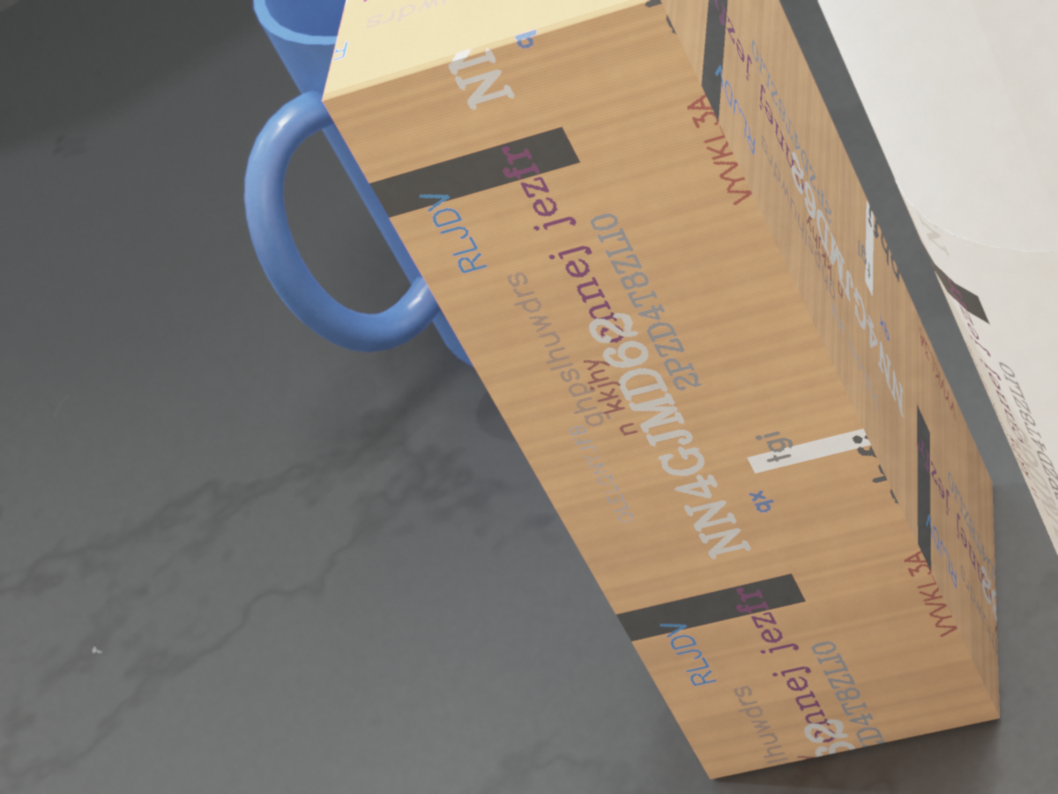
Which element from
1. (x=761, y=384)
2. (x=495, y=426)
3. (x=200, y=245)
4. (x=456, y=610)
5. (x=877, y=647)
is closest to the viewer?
(x=761, y=384)

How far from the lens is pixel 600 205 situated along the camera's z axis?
553 mm

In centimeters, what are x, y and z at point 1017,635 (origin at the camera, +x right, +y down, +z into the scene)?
(10.7, 5.2, 65.3)

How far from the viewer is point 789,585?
0.616 meters

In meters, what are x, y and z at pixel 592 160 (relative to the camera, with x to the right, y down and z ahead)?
(0.012, -0.044, 0.547)

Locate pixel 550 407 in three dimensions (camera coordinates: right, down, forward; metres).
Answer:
(0.004, 0.002, 0.589)

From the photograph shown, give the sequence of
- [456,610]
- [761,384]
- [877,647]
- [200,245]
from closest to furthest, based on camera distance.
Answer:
[761,384] → [877,647] → [456,610] → [200,245]

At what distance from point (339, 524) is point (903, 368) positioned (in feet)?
0.664

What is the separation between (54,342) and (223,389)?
82 mm

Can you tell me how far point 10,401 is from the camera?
89.3 cm

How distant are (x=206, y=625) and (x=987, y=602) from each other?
0.221 meters

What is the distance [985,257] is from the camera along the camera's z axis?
50.6 cm

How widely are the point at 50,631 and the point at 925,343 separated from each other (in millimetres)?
269

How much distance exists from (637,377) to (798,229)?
0.139ft

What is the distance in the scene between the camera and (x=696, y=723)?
64.7 cm

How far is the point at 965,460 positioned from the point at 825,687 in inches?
2.69

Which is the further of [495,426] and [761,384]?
[495,426]

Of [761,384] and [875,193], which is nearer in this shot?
[761,384]

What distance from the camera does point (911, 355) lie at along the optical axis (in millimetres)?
642

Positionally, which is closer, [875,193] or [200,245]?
[875,193]

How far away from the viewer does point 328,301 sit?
2.519 ft

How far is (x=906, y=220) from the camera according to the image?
0.778m

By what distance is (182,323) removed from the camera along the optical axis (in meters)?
0.885
